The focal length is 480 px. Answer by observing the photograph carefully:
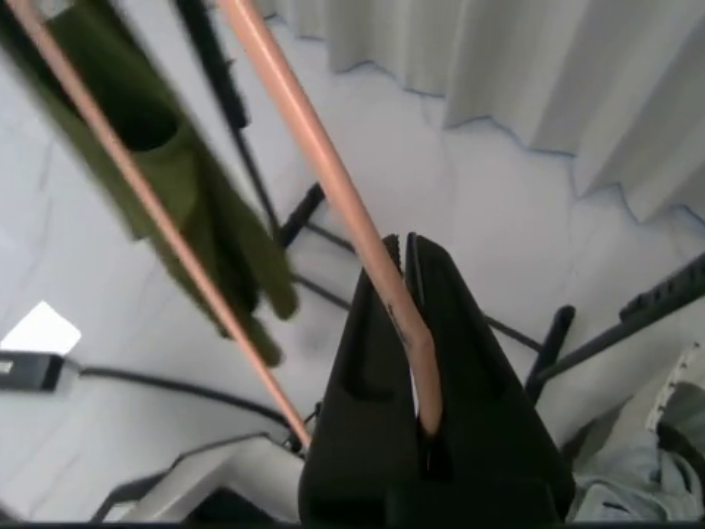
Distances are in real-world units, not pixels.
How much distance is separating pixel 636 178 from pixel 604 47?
0.354 metres

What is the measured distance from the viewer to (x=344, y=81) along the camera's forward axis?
4.885ft

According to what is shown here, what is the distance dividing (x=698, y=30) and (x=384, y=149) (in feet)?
2.533

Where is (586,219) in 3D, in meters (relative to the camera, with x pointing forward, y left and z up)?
(1.256, -0.626, 0.120)

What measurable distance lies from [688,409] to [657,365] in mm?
279

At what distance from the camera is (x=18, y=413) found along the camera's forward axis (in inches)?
44.09

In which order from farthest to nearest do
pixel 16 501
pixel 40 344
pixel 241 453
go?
pixel 40 344
pixel 16 501
pixel 241 453

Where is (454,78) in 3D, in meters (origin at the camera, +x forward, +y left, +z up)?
(1.248, -0.269, 0.491)

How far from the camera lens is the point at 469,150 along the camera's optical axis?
1363 mm

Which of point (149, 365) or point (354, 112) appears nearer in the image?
point (149, 365)

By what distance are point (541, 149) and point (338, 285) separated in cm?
68.9

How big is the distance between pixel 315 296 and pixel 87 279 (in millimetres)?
611

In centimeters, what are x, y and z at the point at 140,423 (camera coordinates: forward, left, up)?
(110.4, 49.1, -36.9)

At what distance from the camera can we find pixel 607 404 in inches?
41.99

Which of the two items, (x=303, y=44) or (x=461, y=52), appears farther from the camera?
(x=303, y=44)

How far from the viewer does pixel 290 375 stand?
44.87 inches

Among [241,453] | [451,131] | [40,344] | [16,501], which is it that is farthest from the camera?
[451,131]

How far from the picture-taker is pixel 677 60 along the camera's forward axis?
87.8 centimetres

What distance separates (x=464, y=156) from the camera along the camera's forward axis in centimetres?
135.7

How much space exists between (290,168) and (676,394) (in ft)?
3.508

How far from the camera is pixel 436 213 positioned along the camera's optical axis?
50.84 inches

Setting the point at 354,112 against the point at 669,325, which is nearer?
the point at 669,325

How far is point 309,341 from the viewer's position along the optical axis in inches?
46.30
